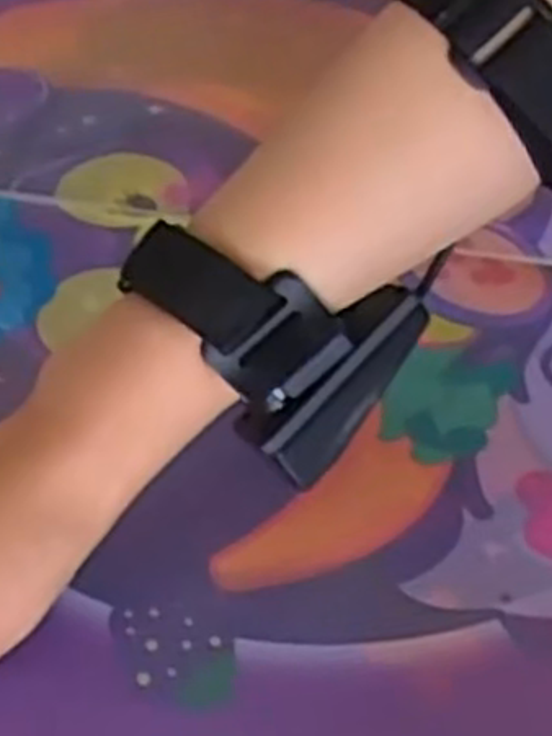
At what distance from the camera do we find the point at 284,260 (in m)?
0.313

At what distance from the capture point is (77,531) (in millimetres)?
317

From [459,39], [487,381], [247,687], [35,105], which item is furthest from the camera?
[35,105]

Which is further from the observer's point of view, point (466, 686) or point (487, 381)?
point (487, 381)

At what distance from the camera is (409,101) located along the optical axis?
30.2 cm

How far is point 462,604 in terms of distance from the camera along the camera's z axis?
0.366 m

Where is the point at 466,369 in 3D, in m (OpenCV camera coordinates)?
(0.069, 0.000, 0.421)

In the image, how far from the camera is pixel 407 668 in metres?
0.350

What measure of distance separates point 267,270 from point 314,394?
5.5 cm

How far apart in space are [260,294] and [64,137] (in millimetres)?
216

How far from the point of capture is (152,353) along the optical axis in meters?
0.311

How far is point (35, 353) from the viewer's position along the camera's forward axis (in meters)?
0.423

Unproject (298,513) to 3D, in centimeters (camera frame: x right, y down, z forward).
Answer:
(0.7, 4.9, 38.1)

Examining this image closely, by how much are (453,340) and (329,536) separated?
9.7 centimetres

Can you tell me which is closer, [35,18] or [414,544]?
[414,544]

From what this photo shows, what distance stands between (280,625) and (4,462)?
10.6cm

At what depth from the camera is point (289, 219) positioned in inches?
12.14

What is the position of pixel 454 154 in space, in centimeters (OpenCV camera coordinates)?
(4.8, -5.8, 30.9)

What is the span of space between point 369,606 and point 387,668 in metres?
0.022

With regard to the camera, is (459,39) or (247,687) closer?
(459,39)

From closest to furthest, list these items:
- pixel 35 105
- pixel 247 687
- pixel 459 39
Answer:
pixel 459 39 → pixel 247 687 → pixel 35 105

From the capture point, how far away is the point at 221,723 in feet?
1.103

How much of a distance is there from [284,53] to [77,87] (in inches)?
3.95
